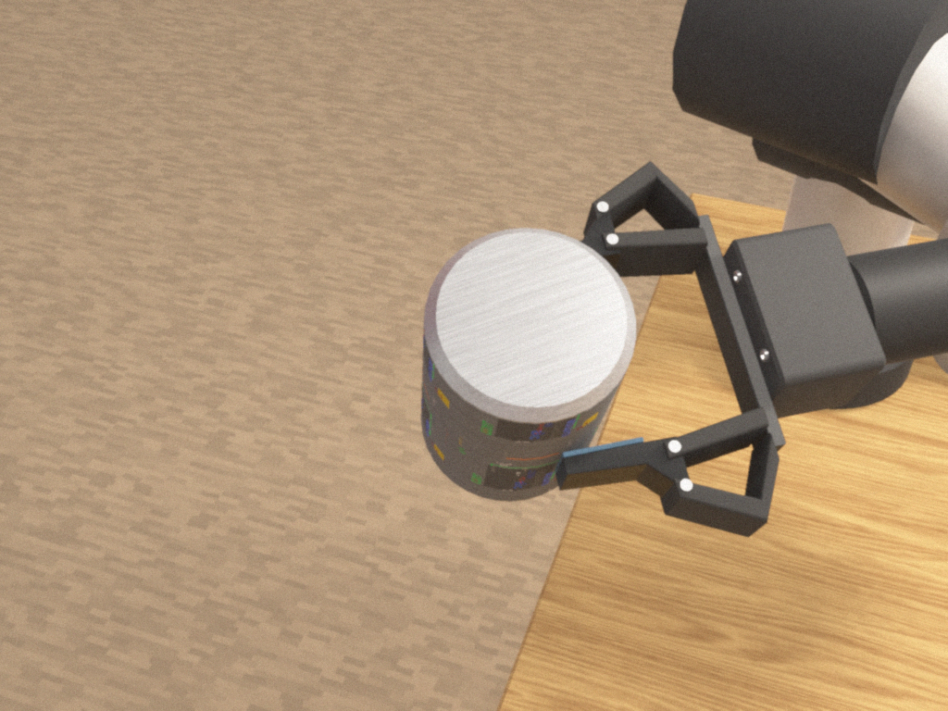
[request] Check whether the distance from the camera to the can near x=520, y=359 is below 0.2 m. (Y/N)
[reply] N
[request] Check whether the distance from the camera to point x=852, y=49 is below 0.3 m. (Y/N)
[reply] N
[request] Check whether the distance from the camera to point x=602, y=94 is below 2 m. (Y/N)
[reply] N
[request] Check whether the distance from the camera to point x=686, y=308 is below 0.4 m. (Y/N)
[reply] N
[request] Check whether the distance from the camera to point x=242, y=507 is below 0.97 m. (Y/N)
[reply] N
[request] Check whether the distance from the camera to point x=782, y=179 is below 1 m. (Y/N)
[reply] N
